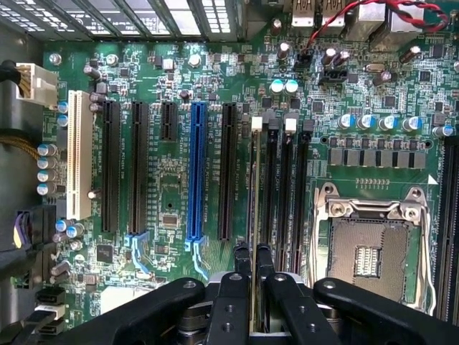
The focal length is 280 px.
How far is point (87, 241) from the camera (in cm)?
20.3
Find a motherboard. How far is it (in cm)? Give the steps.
Pixel: (199, 149)
Endpoints: (53, 181), (443, 166)
Size in pixels = √((443 − 53)² + (181 − 166)²) = 390 px
Physical size ≈ 26.5 cm
Distance = focal length × physical size ÷ size in pixels = 280 × 26.5 ÷ 390 = 19.0 cm
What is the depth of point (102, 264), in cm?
20.3
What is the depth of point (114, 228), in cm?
19.5
